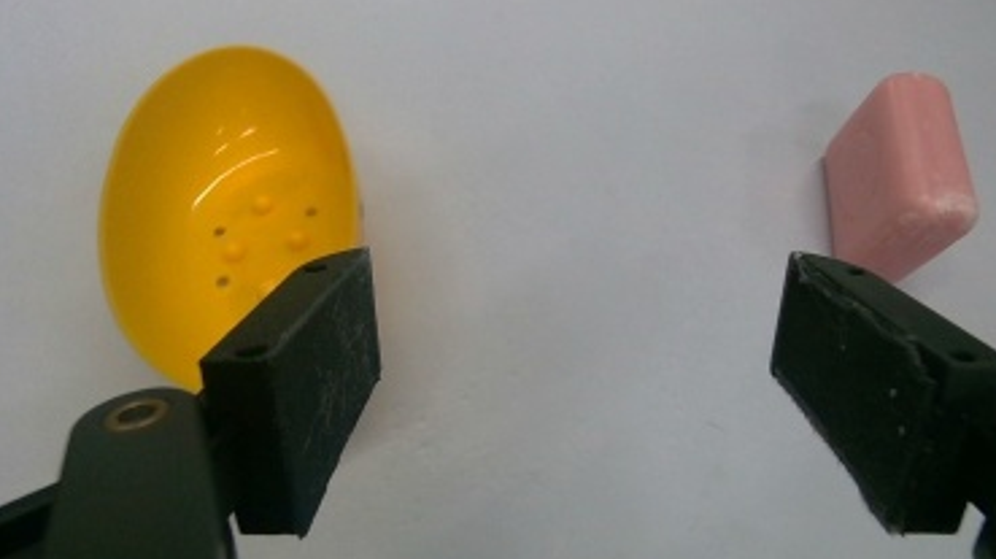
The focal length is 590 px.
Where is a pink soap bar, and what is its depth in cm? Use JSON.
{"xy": [900, 187], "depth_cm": 21.8}
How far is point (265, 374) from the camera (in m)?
0.071
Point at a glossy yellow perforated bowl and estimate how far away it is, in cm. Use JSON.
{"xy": [230, 187], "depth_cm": 21.2}
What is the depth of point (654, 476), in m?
0.207
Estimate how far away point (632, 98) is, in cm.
28.8
